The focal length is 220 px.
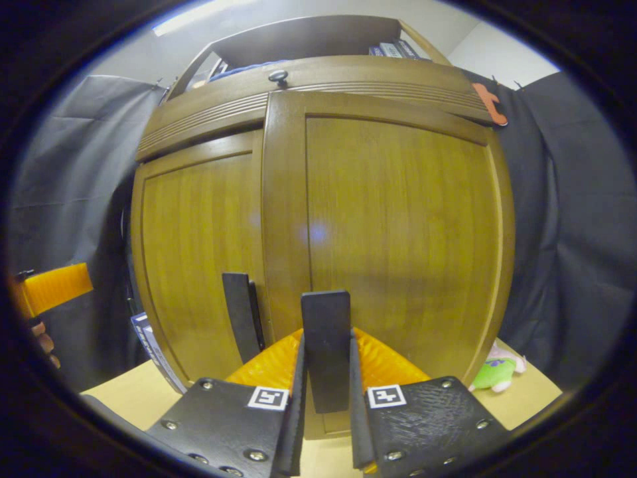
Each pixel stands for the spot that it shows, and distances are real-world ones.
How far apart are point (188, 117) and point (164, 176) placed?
0.361 ft

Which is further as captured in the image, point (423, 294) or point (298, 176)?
point (423, 294)

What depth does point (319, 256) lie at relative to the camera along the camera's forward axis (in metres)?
0.16

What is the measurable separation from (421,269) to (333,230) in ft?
0.30

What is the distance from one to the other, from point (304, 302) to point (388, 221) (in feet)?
0.33

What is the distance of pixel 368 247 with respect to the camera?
168 millimetres

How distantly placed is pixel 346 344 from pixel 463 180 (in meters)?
0.20

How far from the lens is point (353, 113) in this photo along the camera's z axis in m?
0.15

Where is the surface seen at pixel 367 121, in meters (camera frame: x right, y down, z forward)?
(0.041, -0.115, 0.155)

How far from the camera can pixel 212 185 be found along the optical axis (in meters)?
0.23

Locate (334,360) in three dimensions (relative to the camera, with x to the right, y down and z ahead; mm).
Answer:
(10, 87, 115)

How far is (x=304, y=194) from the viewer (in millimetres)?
156

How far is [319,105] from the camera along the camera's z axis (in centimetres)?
14.8

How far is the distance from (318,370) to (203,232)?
217 mm

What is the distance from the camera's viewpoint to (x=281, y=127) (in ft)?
0.48

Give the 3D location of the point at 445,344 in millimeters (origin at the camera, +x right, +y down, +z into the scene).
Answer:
(147, 139, 187)

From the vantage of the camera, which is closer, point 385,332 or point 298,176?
point 298,176

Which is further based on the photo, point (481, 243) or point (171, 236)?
point (171, 236)

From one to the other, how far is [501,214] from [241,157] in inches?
12.40

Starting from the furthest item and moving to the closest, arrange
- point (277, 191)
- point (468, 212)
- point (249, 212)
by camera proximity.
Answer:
point (249, 212)
point (468, 212)
point (277, 191)

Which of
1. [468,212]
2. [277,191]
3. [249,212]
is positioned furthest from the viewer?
[249,212]

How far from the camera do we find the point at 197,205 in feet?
0.78

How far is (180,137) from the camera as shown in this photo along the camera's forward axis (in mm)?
226
